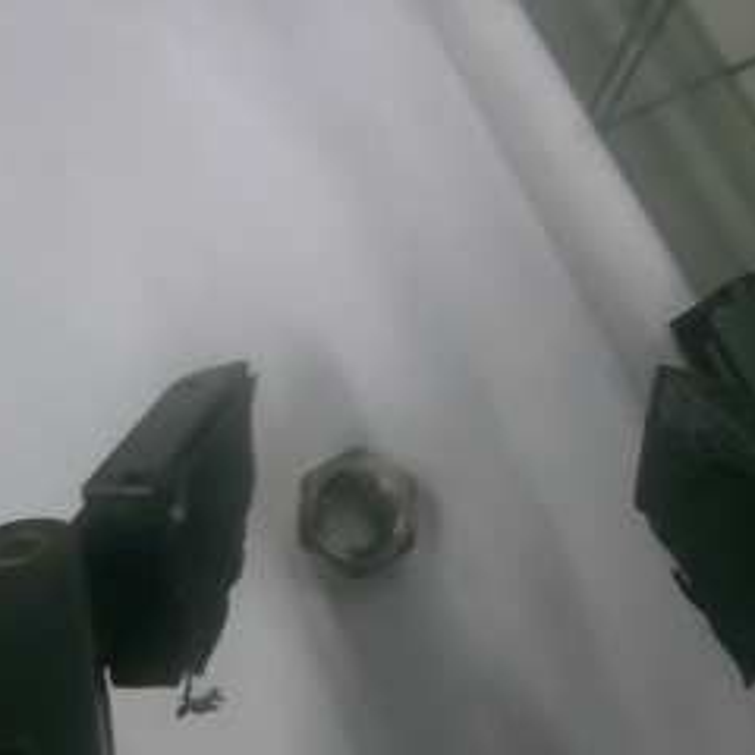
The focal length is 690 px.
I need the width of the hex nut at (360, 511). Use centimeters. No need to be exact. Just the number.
2
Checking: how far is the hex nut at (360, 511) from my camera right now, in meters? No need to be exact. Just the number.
0.13
